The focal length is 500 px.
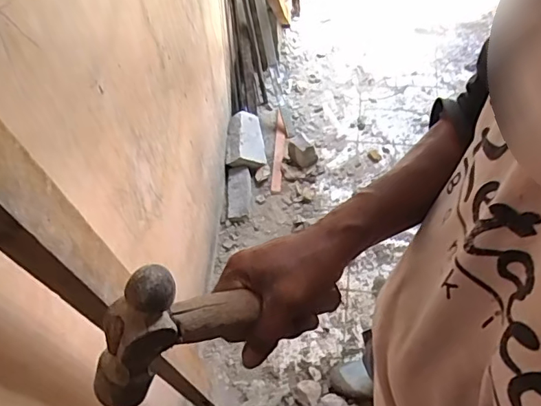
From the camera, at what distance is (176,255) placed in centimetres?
120.1

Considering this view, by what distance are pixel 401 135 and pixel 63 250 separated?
1.51 metres

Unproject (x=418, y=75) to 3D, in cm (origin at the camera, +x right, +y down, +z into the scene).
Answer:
(56.4, -48.6, 187.9)

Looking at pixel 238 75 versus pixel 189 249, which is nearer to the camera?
pixel 189 249

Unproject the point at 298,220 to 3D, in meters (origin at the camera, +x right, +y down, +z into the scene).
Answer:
(0.093, 0.057, 1.621)

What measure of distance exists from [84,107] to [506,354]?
636 mm

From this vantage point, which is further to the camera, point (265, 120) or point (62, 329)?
point (265, 120)

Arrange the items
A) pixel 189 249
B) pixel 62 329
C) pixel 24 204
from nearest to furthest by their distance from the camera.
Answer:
1. pixel 24 204
2. pixel 62 329
3. pixel 189 249

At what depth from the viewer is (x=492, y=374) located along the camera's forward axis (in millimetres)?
279

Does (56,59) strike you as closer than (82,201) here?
Yes

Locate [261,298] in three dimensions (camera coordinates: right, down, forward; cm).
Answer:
(-0.7, 7.4, 38.3)

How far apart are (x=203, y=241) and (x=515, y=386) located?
3.945 feet

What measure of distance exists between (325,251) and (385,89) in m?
1.60

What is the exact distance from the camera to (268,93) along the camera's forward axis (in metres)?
1.85

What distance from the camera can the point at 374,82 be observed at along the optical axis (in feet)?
6.22

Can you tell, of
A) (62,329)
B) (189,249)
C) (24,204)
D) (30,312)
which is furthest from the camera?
(189,249)

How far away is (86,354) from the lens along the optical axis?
2.365 ft

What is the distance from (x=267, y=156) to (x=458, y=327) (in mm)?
1406

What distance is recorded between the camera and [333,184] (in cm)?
167.3

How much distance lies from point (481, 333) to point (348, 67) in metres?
1.75

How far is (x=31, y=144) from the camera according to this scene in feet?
1.92

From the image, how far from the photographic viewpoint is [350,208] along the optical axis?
0.42 meters

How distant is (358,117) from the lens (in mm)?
1809
